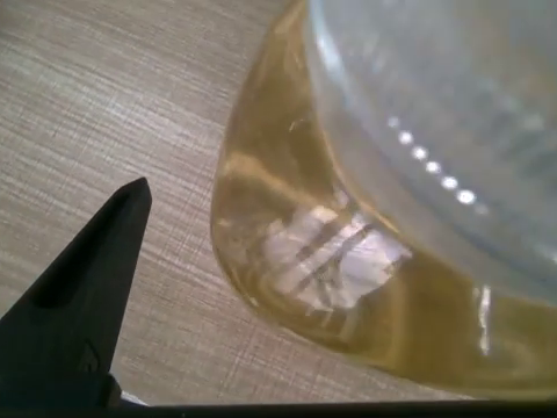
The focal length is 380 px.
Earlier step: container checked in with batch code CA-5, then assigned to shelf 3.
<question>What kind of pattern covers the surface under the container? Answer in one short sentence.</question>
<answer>It has fine, streaky lines that cross each other, like a woven or wood-grain finish.</answer>
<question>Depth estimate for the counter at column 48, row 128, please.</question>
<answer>19.9 centimetres</answer>
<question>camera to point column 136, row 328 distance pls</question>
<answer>17.7 centimetres</answer>
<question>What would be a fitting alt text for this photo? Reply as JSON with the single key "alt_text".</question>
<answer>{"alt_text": "Close-up of a clear container of yellow liquid on a light brown surface, with a black gripper finger at the left"}</answer>
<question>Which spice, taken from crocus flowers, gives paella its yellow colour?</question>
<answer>Saffron</answer>
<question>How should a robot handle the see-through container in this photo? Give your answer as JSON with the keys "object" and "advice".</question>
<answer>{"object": "clear container", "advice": "Grip it gently around the sides, keep it upright and move it slowly so nothing spills."}</answer>
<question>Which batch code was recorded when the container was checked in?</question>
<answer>CA-5</answer>
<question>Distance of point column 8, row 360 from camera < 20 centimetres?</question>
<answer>yes</answer>
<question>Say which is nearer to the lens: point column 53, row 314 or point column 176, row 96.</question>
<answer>point column 53, row 314</answer>
